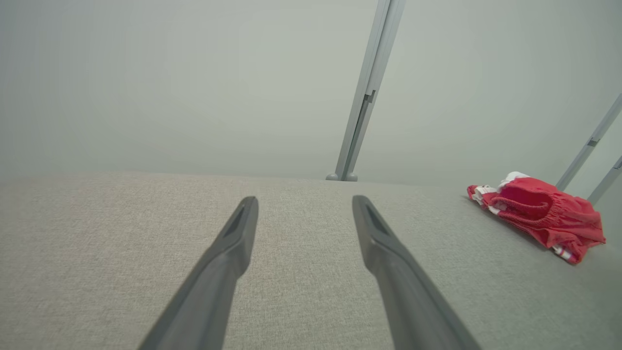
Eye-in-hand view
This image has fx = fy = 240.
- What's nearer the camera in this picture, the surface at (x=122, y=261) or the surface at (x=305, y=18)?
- The surface at (x=122, y=261)
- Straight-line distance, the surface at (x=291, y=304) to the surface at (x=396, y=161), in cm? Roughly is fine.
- About 68 cm
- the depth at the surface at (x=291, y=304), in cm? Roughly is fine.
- About 20 cm
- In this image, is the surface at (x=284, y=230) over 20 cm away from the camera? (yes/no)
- Yes
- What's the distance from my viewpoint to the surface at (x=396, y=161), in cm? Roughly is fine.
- About 78 cm
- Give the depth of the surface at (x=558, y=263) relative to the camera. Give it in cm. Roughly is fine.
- About 32 cm
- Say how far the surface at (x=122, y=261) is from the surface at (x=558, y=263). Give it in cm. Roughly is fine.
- About 54 cm
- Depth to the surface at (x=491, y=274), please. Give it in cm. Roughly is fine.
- About 27 cm
